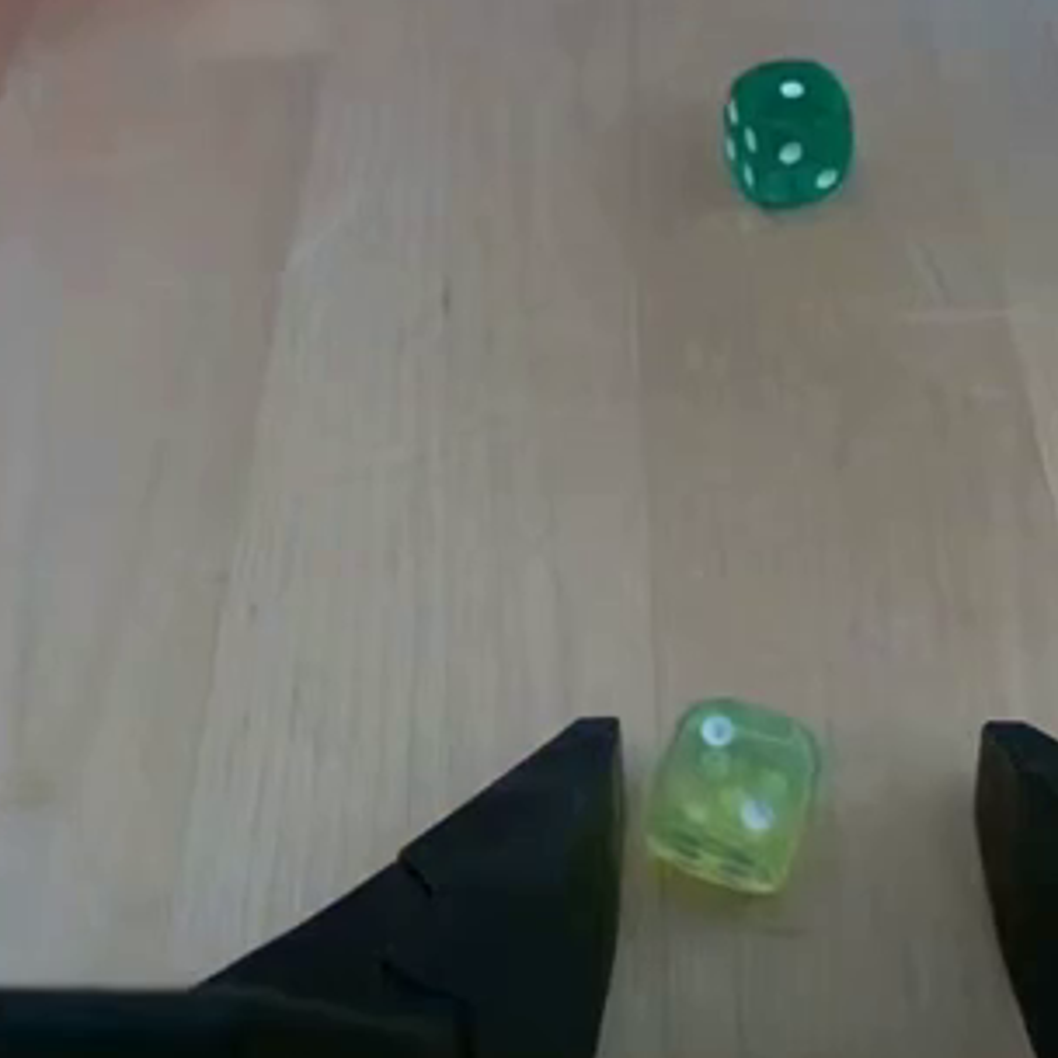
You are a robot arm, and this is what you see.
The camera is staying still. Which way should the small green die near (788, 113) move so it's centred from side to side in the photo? Left
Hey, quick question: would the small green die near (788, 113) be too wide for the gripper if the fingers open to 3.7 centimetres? Nope
